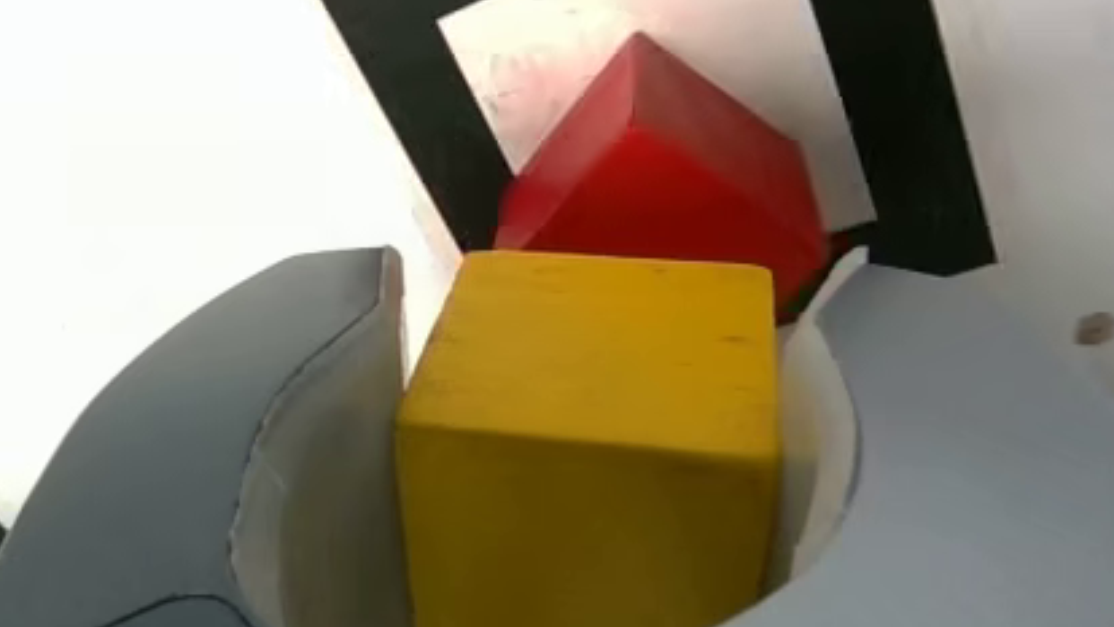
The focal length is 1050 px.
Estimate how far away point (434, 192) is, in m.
0.217
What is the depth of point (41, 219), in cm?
23.9
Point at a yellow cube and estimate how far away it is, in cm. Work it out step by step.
Pixel: (563, 528)
Edge pixels: (396, 461), (776, 461)
Size in pixels = 776 − 396 = 380 px
Actual size ≈ 3.7 cm
Distance from the camera = focal length × actual size / size in pixels = 1050 × 3.7 / 380 = 10.2 cm
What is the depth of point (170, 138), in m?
0.220
